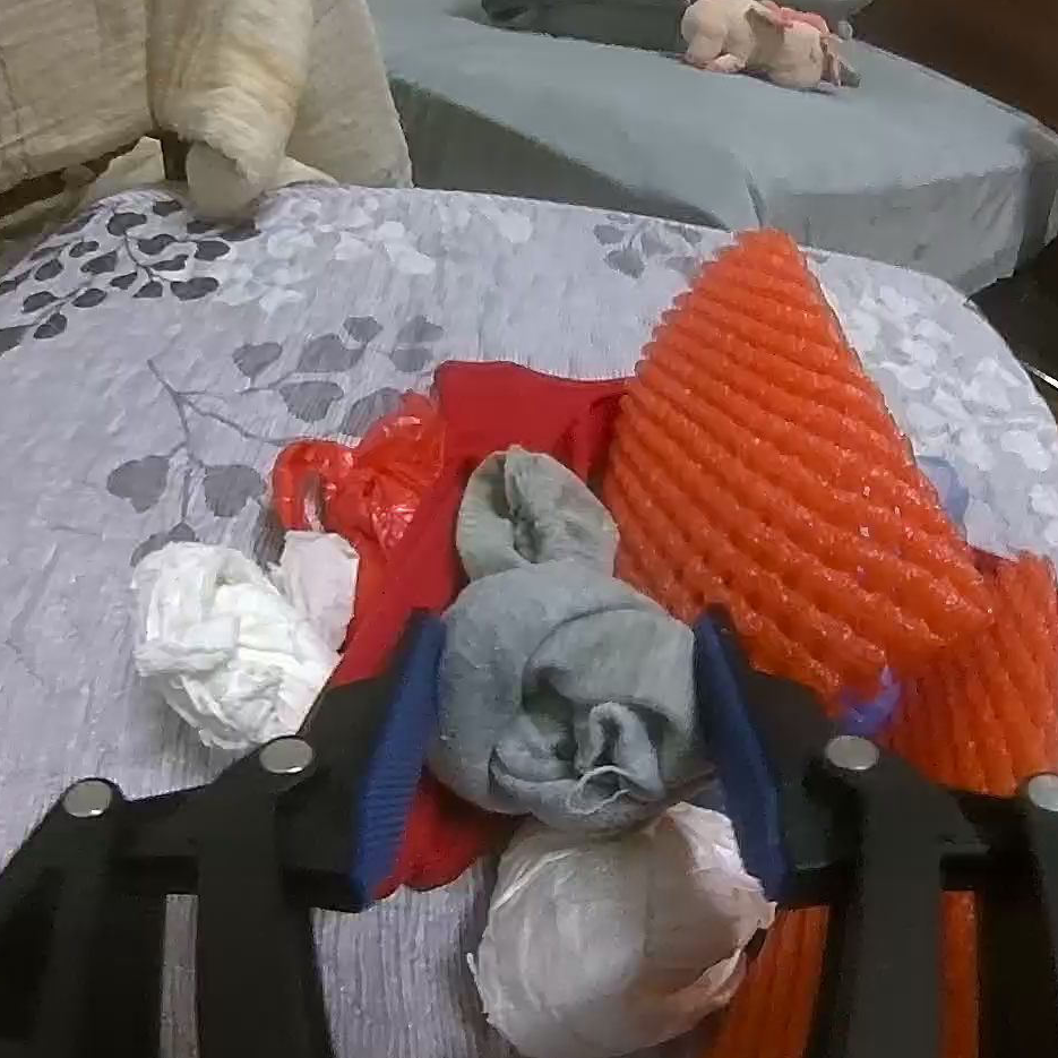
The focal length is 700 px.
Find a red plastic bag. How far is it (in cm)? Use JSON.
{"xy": [364, 476], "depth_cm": 16.6}
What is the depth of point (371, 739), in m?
0.081
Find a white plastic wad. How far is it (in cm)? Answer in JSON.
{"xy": [625, 929], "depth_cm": 9.8}
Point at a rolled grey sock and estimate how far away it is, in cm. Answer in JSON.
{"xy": [568, 703], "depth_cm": 10.5}
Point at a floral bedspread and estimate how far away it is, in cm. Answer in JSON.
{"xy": [2, 578], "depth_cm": 15.9}
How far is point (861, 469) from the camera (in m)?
0.125
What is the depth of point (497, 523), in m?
0.141
